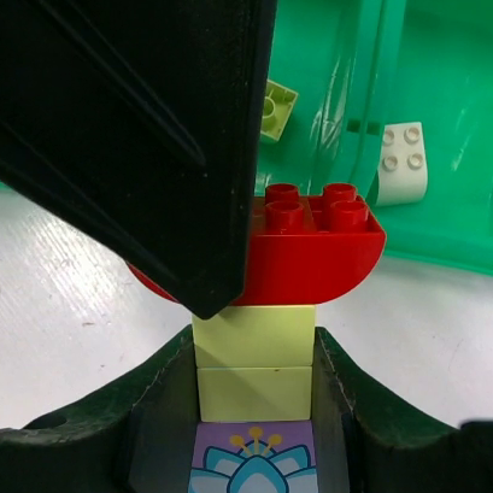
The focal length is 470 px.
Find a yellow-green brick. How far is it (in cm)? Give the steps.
Position in the image: (280, 107)
Endpoints: (273, 143), (282, 86)
Apparent size = √((282 - 273)² + (143 - 86)²) = 58 px
Physical size ≈ 3.5 cm
Distance = focal length · physical size / apparent size = 470 · 3.5 / 58 = 28.4 cm
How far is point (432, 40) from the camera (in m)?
0.31
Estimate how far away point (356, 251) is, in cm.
11.5
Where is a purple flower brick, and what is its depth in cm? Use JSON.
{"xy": [254, 467], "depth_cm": 14.8}
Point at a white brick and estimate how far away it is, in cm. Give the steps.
Position in the image: (403, 165)
Endpoints: (401, 123), (401, 204)
Apparent size = 204 - 123 = 81 px
Physical size ≈ 4.9 cm
Distance = focal length · physical size / apparent size = 470 · 4.9 / 81 = 28.4 cm
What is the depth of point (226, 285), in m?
0.10
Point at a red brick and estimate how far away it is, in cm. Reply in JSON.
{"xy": [312, 250], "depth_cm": 11.4}
